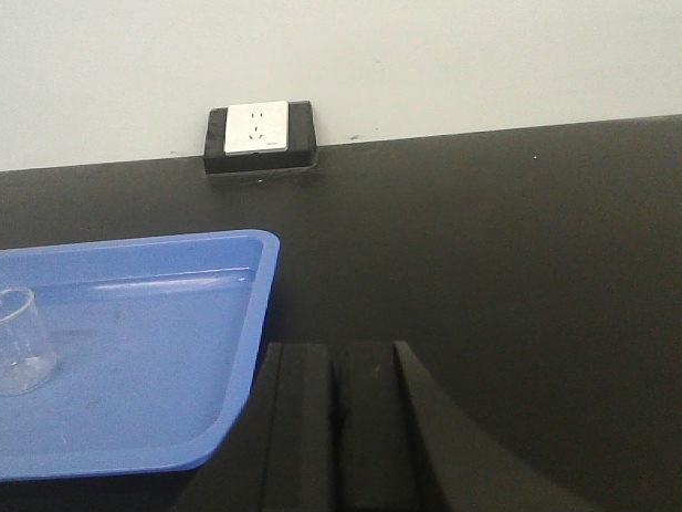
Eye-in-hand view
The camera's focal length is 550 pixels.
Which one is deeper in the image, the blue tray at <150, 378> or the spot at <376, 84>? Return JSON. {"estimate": "spot at <376, 84>"}
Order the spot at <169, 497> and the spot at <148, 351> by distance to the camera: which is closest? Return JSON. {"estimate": "spot at <169, 497>"}
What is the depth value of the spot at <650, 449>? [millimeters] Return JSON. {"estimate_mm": 290}
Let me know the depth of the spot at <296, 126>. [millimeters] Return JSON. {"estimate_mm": 740}
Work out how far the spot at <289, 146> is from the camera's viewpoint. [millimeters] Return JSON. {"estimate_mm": 722}
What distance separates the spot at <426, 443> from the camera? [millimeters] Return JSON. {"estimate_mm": 81}
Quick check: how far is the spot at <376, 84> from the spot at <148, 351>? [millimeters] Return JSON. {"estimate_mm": 511}
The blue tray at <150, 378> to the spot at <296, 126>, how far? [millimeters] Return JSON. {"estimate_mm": 455}
